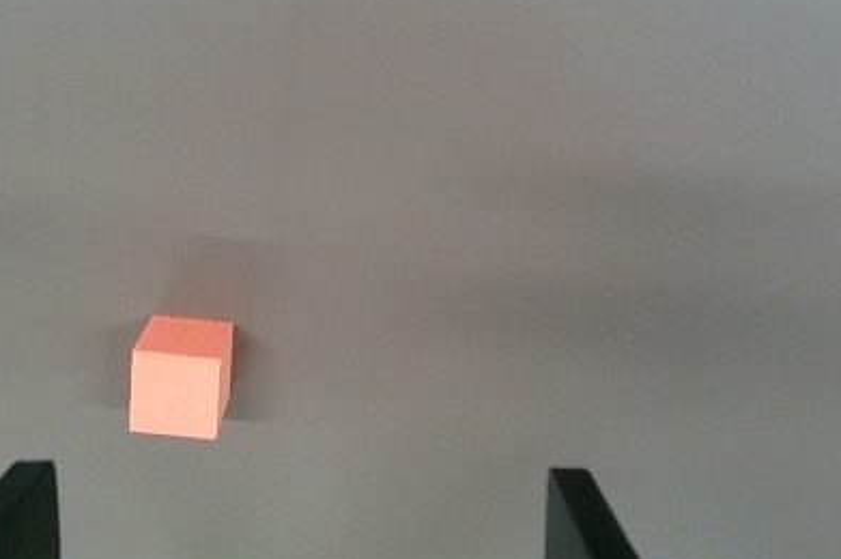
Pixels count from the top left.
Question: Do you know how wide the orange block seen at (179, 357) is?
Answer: 6.4 cm

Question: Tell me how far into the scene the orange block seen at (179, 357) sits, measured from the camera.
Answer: 55.5 cm

